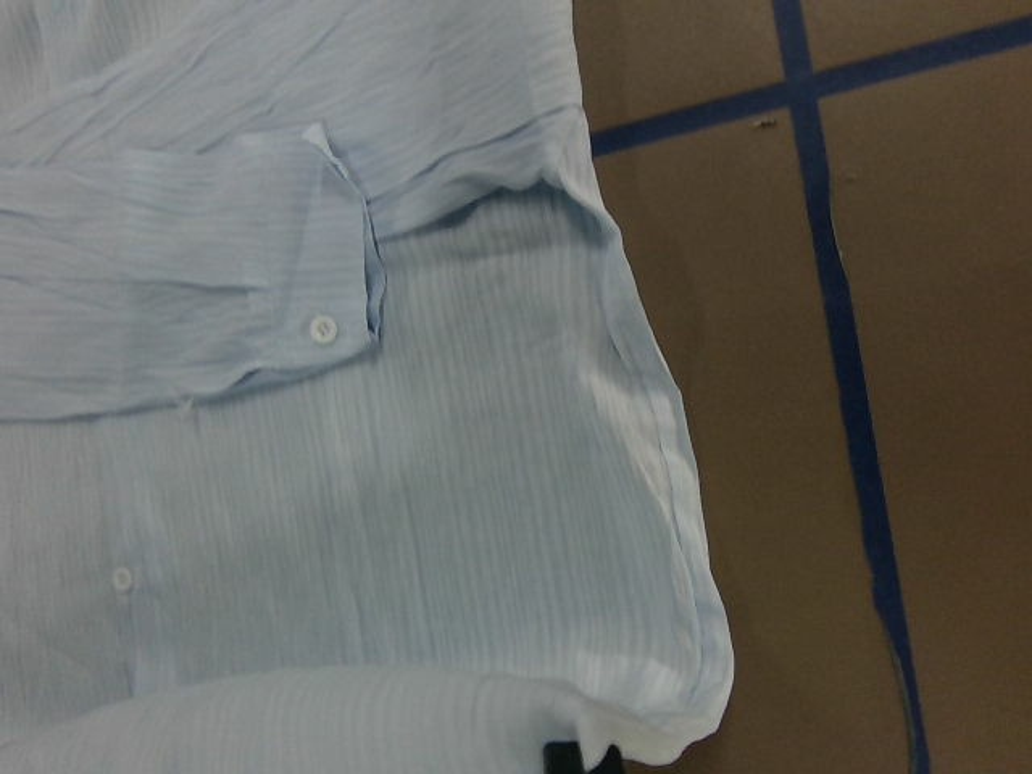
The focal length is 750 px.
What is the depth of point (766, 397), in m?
0.284
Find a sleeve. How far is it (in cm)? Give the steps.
Location: (170, 278)
Opposite edges: (164, 153), (199, 399)
Apparent size = sqrt((199 - 164)^2 + (399 - 153)^2) = 248 px
True size: about 12.3 cm
Depth = focal length * true size / apparent size = 750 * 12.3 / 248 = 37.2 cm
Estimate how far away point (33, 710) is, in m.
0.382
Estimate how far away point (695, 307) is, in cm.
29.3
